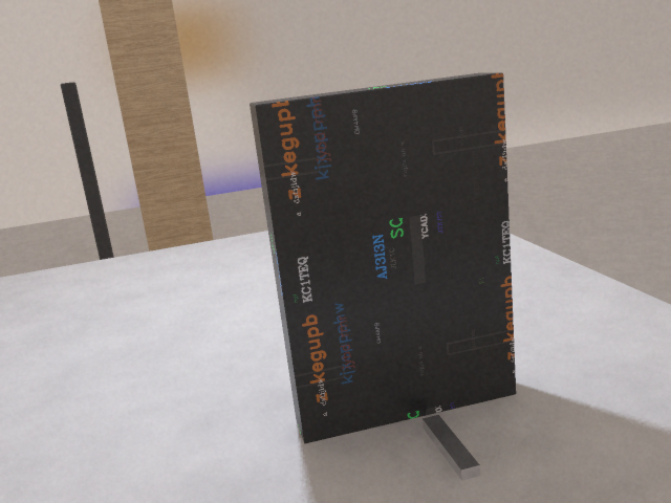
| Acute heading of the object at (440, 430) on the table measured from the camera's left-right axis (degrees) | 76 |
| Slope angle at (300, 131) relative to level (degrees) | 90 |
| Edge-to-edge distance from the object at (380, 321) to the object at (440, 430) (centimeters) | 1.4 |
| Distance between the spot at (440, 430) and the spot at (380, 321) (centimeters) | 8.6 |
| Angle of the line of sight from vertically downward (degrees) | 73 |
